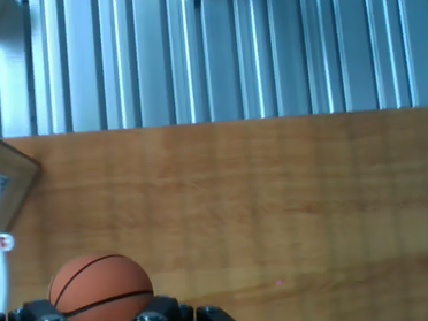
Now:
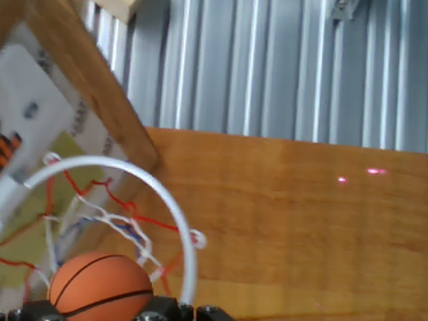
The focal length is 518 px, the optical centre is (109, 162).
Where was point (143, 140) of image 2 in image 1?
[3, 151]
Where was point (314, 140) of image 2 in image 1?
[193, 121]
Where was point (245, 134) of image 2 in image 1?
[124, 127]
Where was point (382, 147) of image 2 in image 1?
[262, 116]
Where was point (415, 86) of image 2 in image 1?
[287, 50]
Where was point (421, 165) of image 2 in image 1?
[304, 126]
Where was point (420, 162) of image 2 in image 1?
[303, 124]
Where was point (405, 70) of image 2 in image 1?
[274, 36]
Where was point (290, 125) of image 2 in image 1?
[169, 111]
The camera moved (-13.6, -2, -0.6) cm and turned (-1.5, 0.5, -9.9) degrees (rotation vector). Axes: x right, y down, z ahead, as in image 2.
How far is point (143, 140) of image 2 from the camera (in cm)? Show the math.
In image 1: (3, 151)
Lens distortion: small
With the camera's turn undone = (3, 151) rotated by (1.5, -0.5, 9.9) degrees = (3, 119)
Parallax in x = 3 − 143 = -140 px
Pixels from centre = 3 − 109 = -106 px
Depth = (focal length × move right − pixels from centre × move ahead) ÷ parallax = (518 × (-13.6) − (-106) × (-0.6)) ÷ (-140) = (-7044.8 − 63.6) ÷ (-140) = -7108.4 ÷ (-140) = 50.8 cm
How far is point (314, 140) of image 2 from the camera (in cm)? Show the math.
In image 1: (193, 121)
Lens distortion: small
With the camera's turn undone = (193, 121) rotated by (1.5, -0.5, 9.9) degrees = (196, 122)
Parallax in x = 196 − 314 = -118 px
Pixels from centre = 196 − 109 = 87 px
Depth = (focal length × move right − pixels from centre × move ahead) ÷ parallax = (518 × (-13.6) − 87 × (-0.6)) ÷ (-118) = (-7044.8 − (-52.2)) ÷ (-118) = -6992.6 ÷ (-118) = 59.3 cm
